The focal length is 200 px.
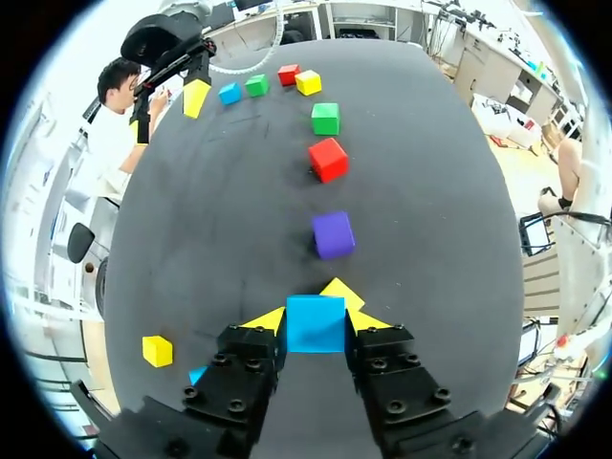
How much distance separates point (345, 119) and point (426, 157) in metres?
0.119

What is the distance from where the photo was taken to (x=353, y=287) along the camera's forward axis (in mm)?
178

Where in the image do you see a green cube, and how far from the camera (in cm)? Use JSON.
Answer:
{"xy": [324, 118], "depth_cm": 20.9}

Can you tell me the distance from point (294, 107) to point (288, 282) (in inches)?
9.85

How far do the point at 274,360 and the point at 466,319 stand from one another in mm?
191

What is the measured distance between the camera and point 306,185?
216mm

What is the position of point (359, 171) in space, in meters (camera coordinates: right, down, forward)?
(0.049, -0.069, 0.212)

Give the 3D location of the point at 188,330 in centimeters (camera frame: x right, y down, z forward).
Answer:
(-14.9, 11.4, 18.4)

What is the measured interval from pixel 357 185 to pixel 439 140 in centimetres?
14.4

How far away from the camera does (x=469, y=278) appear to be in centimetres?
16.0

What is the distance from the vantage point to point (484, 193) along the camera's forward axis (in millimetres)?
183

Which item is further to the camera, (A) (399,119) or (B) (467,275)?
(A) (399,119)

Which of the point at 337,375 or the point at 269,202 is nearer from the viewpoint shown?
the point at 337,375

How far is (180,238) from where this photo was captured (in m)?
0.221

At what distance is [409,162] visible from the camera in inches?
8.20

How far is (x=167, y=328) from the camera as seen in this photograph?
18.7 cm

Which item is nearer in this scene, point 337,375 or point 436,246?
point 337,375

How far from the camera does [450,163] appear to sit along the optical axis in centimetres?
20.1

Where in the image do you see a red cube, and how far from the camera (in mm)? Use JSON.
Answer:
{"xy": [328, 159], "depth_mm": 187}

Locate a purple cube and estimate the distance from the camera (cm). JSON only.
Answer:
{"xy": [332, 234], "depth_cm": 16.4}
